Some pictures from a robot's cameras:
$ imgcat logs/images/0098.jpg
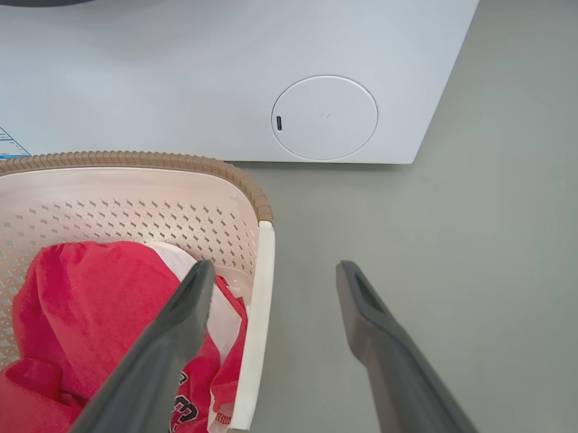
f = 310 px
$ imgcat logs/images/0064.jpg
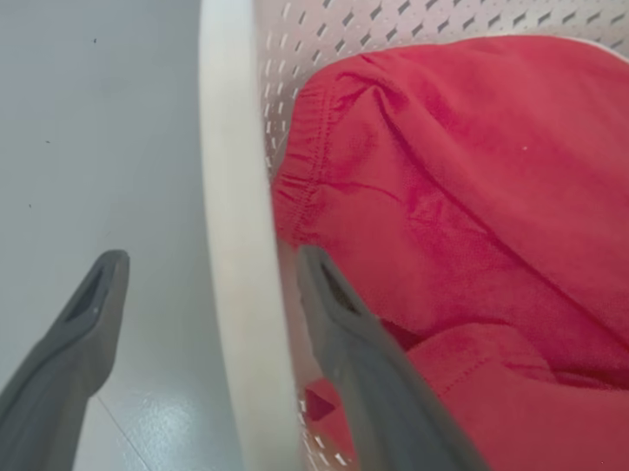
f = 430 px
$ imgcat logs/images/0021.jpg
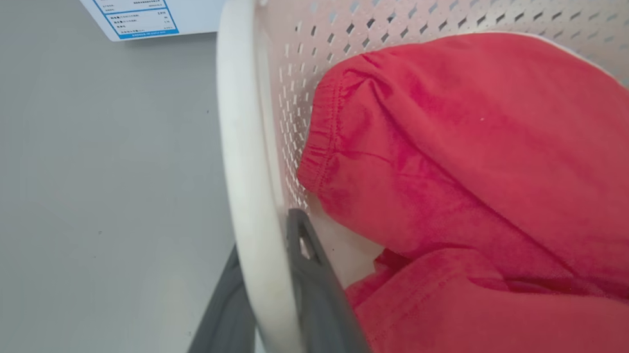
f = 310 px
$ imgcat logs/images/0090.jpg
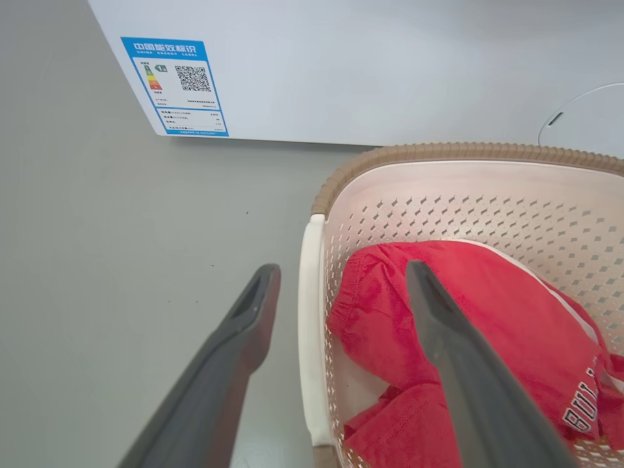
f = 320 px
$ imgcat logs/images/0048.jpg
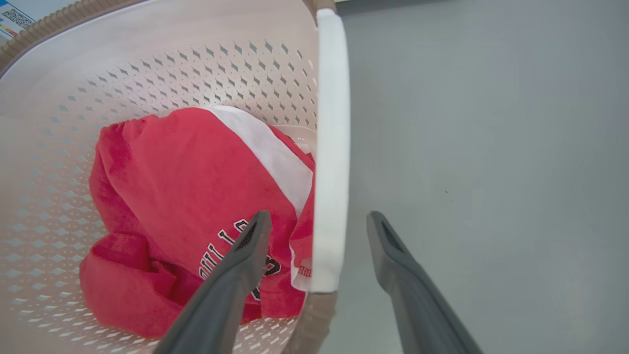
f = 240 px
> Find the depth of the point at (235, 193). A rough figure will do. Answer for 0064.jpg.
8 centimeters
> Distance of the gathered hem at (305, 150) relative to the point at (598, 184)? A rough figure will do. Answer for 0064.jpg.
12 centimeters
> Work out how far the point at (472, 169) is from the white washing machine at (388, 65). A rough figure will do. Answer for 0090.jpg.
13 centimeters
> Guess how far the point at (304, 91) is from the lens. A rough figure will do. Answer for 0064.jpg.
20 centimeters
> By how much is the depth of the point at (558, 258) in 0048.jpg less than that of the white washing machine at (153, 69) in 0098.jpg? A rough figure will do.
12 centimeters
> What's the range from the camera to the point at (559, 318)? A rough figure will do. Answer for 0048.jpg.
18 centimeters
